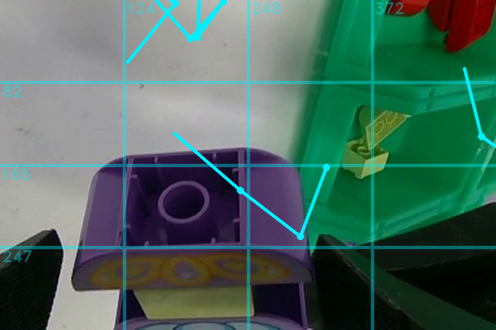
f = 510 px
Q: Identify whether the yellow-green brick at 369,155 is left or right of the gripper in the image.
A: right
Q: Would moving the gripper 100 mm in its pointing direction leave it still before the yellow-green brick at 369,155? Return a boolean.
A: true
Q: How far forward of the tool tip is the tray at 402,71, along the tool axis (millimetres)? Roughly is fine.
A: around 221 mm
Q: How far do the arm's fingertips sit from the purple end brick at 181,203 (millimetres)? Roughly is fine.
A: around 23 mm
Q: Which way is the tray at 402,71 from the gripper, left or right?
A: right
